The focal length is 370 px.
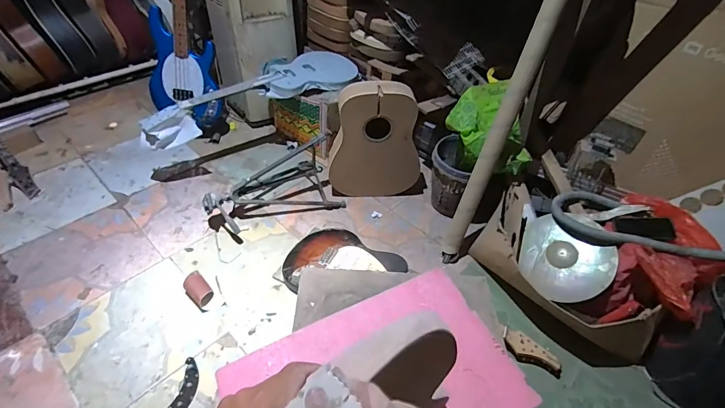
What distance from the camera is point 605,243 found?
1119mm

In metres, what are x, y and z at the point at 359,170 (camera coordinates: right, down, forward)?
(-0.011, -0.136, 1.520)

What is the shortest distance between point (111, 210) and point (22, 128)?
749mm

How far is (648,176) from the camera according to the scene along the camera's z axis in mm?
1348

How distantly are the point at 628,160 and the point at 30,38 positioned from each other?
2.652 meters

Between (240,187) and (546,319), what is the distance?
1199 mm

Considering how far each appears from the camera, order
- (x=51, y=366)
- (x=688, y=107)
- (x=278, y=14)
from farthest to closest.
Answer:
1. (x=278, y=14)
2. (x=688, y=107)
3. (x=51, y=366)

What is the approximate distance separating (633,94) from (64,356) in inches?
81.97

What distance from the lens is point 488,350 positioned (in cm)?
75.6

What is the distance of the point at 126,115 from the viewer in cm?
200.3

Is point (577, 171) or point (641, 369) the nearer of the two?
point (641, 369)

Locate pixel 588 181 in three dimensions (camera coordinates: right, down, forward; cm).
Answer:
(82.6, -8.0, 135.1)

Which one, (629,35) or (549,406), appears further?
(629,35)

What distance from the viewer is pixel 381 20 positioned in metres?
1.649

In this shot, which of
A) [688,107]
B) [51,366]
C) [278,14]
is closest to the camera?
[51,366]

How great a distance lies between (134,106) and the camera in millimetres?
2047

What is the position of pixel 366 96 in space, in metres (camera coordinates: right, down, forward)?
(0.015, -0.379, 1.308)

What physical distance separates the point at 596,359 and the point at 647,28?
1136 millimetres

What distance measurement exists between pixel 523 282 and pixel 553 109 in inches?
29.07

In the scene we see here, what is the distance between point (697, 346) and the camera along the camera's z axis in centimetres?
100.1

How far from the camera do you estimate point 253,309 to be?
123.5cm

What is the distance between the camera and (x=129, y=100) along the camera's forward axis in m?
2.041

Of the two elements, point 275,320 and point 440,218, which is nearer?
point 275,320
